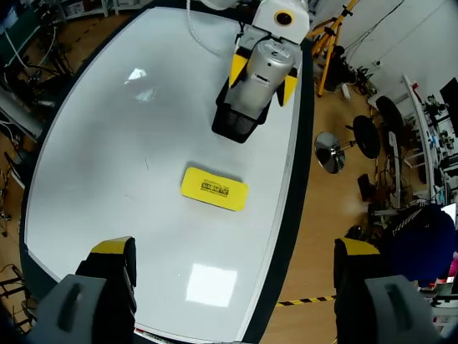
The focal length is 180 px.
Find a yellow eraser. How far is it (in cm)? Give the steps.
Pixel: (203, 186)
Endpoints: (183, 179), (245, 199)
Apparent size = √((245 − 183)² + (199 − 179)²) = 65 px
Actual size ≈ 10.9 cm
Distance from the camera = focal length × actual size ÷ apparent size = 180 × 10.9 ÷ 65 = 30.2 cm
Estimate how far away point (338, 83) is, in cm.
150.9
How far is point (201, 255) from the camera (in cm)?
27.9
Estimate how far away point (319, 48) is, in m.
1.41
